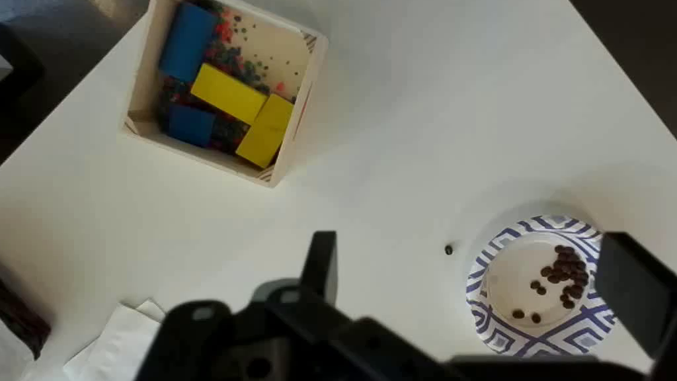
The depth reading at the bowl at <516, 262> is 476 millimeters.
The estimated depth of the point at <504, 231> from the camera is 438 millimeters.
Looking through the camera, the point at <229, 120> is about 456 millimeters away.
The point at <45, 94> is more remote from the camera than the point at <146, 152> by 672 millimeters.
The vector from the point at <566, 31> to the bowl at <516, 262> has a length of 224 millimeters.
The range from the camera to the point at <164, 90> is 456 millimeters.
